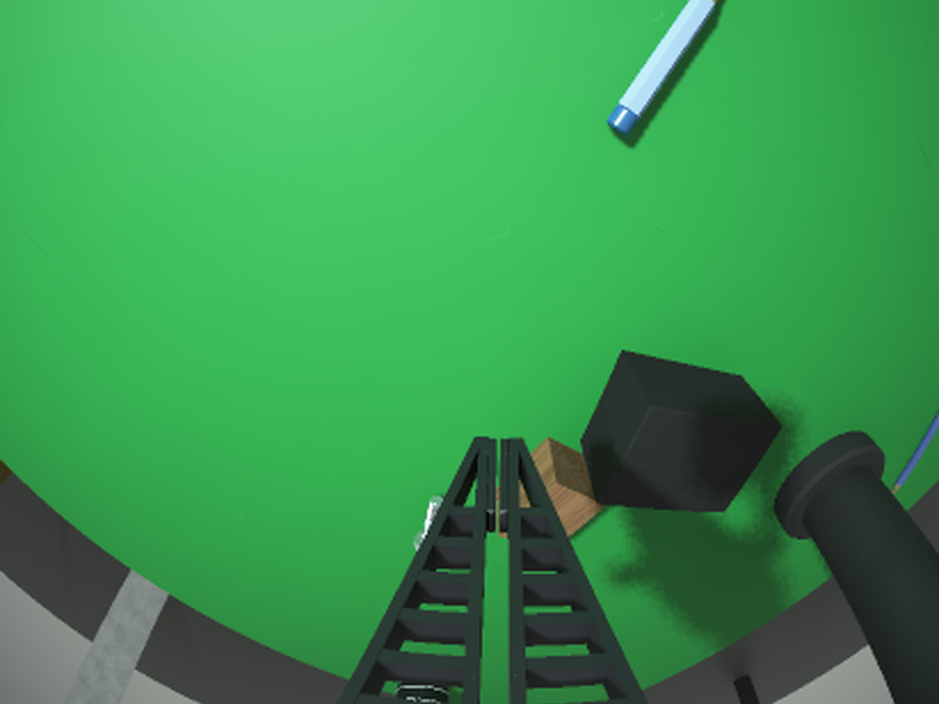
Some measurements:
How far left/right must the TCP travel to sit in line with the pen near (921, 444) in mm? Positive means right.
Answer: 340
How far above or below the gripper's pointing line is the pencil near (668, 56) in the wrist camera image in mm? Count down as positive.
Answer: -104
Is the block near (563, 483) at a distance of less than 140 millimetres from the tips of the gripper fingers?
Answer: yes
Relative to the fingertips, is the box near (675, 435) or the surface at (652, 257) nearer?
Answer: box near (675, 435)
In this wrist-cam shot, is the pencil near (668, 56) on the left or the right side of the fingers?
Answer: right
